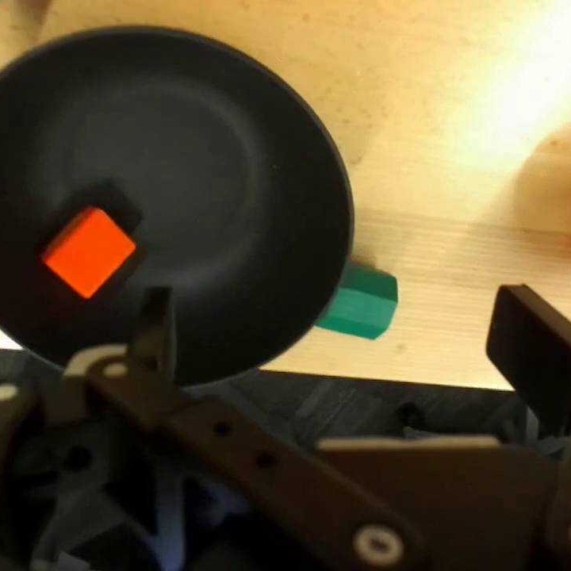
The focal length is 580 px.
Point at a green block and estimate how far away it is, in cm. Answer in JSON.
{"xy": [361, 302], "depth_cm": 30.6}
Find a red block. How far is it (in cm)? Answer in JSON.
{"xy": [90, 251], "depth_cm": 28.5}
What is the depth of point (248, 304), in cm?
31.0
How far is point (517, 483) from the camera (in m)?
0.086
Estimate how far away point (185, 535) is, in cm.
9.7
